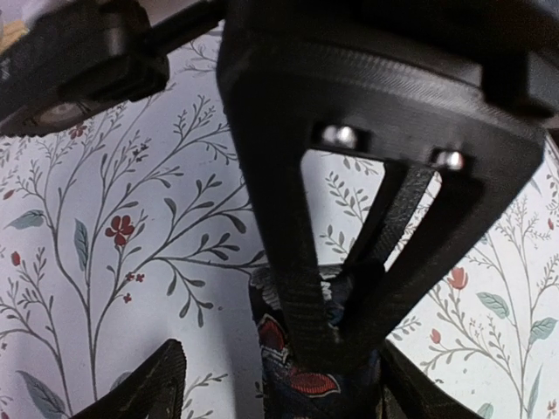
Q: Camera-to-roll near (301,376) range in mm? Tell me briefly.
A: 82 millimetres.
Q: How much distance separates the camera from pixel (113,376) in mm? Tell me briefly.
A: Somewhere near 95 millimetres.
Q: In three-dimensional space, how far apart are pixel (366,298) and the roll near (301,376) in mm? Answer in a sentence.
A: That's roughly 33 millimetres.
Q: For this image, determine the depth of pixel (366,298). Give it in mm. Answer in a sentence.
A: It's 74 millimetres away.
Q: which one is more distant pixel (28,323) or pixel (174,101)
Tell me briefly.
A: Probably pixel (174,101).
